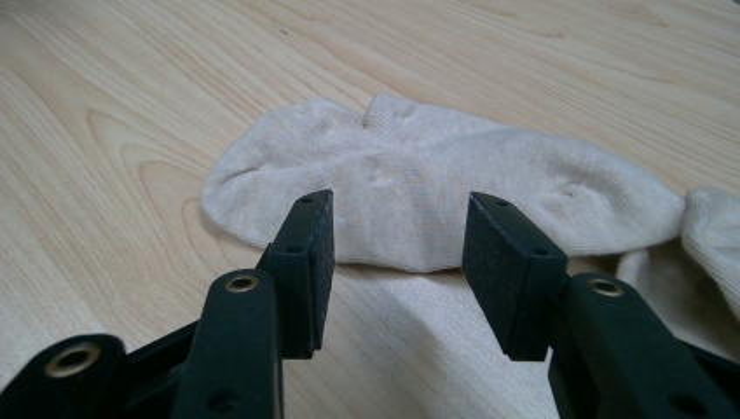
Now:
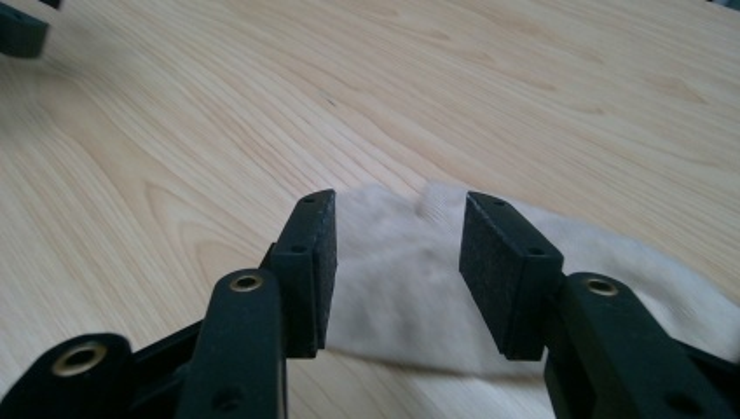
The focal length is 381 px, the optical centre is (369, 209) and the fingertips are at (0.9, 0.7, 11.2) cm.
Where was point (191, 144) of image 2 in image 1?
[136, 73]
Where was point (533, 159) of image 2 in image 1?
[488, 79]
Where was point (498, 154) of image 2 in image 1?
[453, 75]
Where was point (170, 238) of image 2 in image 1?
[111, 159]
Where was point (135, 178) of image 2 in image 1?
[76, 106]
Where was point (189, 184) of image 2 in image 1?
[133, 109]
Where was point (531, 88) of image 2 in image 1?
[491, 15]
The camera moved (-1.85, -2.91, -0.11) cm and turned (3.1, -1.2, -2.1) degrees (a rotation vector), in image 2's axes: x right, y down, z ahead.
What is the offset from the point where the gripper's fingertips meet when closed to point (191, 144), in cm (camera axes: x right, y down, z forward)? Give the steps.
Match in image 1: (136, 73)
Lens distortion: small
Corrected for the turn = (136, 73) rotated by (-3.1, 1.2, 2.1) degrees = (155, 89)
Disparity in y = 89 − 144 = -55 px
Pixels from centre = 89 − 209 = -120 px
Depth = (focal length × move down − pixels from centre × move ahead) / disparity = (381 × (-2.91) − (-120) × (-0.11)) / (-55) = (-1108.71 − 13.2) / (-55) = -1121.91 / (-55) = 20.4 cm
Right of the camera = (x − centre x) × depth / focal length = (191 − 369) × 20.4 / 381 = -9.5 cm
Down from the camera = (y − centre y) × depth / focal length = (144 − 209) × 20.4 / 381 = -3.5 cm
Offset = (right, down, depth) − fingertips = (-9.5, -3.5, 20.4) − (0.9, 0.7, 11.2) = (-10.4, -4.2, 9.2) cm
Between the fingers? no
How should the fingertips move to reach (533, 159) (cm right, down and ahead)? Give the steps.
Match in image 1: (488, 79)
Lens distortion: small
Corrected for the turn = (488, 79) rotated by (-3.1, 1.2, 2.1) degrees = (499, 105)
Disparity in y = 105 − 159 = -54 px
Pixels from centre = 105 − 209 = -104 px
Depth = (focal length × move down − pixels from centre × move ahead) / disparity = (381 × (-2.91) − (-104) × (-0.11)) / (-54) = (-1108.71 − 11.44) / (-54) = -1120.15 / (-54) = 20.7 cm
Right of the camera = (x − centre x) × depth / focal length = (533 − 369) × 20.7 / 381 = 8.9 cm
Down from the camera = (y − centre y) × depth / focal length = (159 − 209) × 20.7 / 381 = -2.7 cm
Offset = (right, down, depth) − fingertips = (8.9, -2.7, 20.7) − (0.9, 0.7, 11.2) = (8.0, -3.4, 9.5) cm
Between the fingers? no
